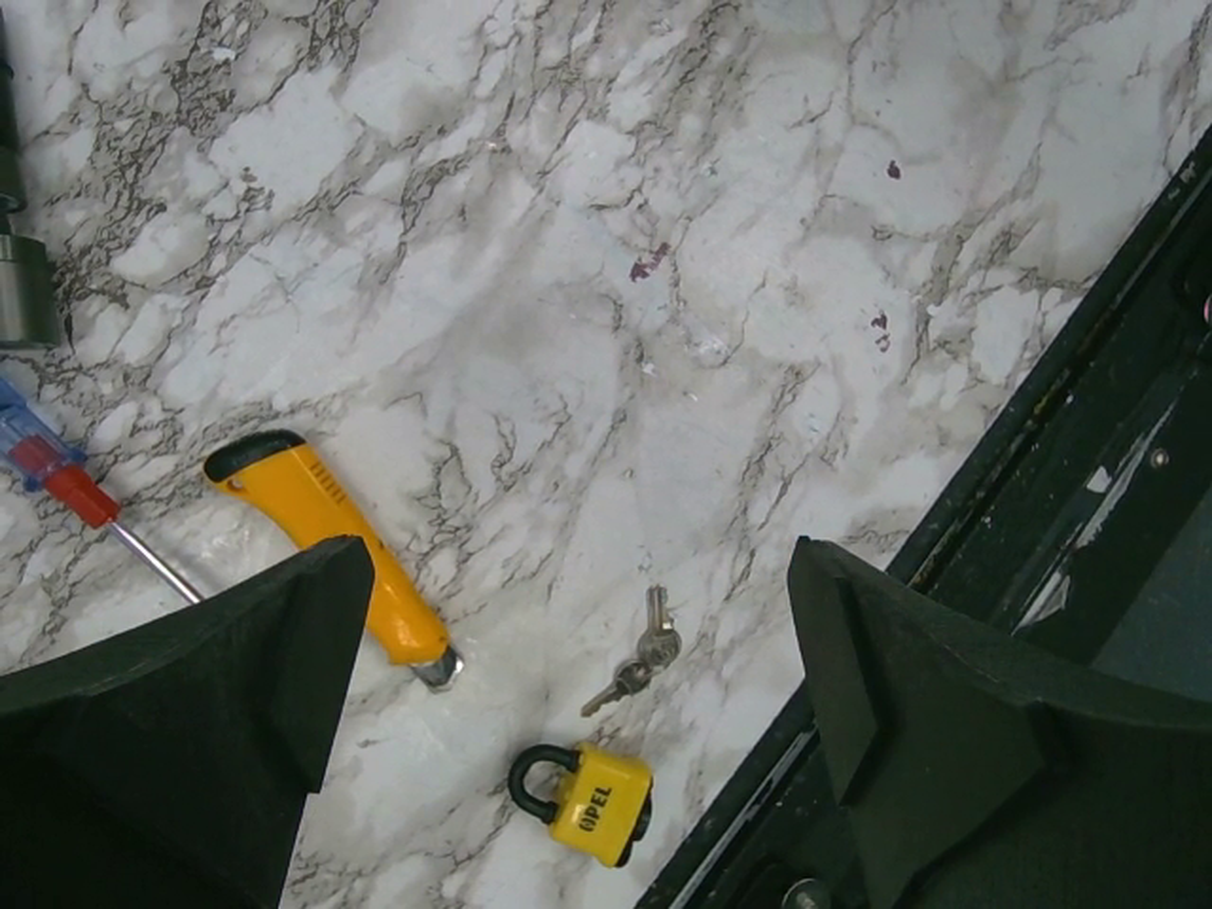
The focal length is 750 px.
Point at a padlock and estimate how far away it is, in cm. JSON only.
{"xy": [599, 815], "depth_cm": 34.6}
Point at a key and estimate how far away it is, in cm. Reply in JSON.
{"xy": [633, 677], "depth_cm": 37.3}
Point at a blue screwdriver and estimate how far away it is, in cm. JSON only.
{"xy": [48, 464], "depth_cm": 28.2}
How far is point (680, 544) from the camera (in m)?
0.375
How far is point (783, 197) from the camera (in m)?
0.373
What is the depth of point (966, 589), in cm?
42.6
